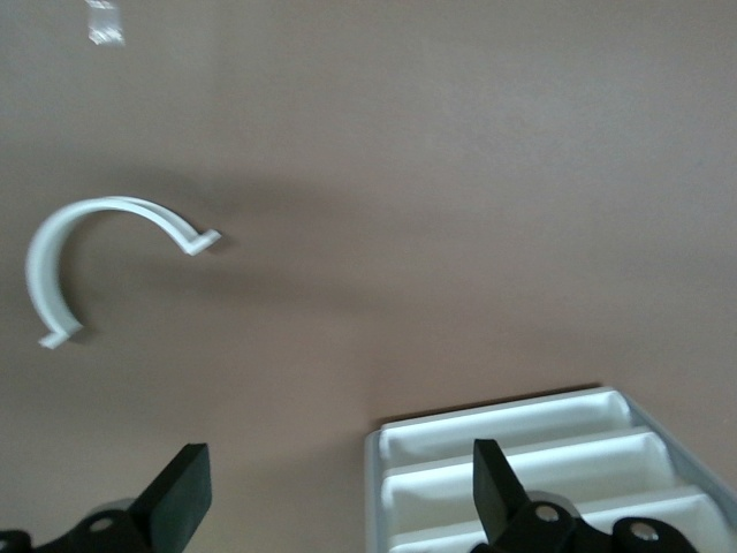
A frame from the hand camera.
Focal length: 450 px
the strip near (52, 248) range from camera ... 408 millimeters
the point at (253, 303) distance to camera ... 443 millimeters
the point at (424, 122) distance from viewpoint ... 399 millimeters
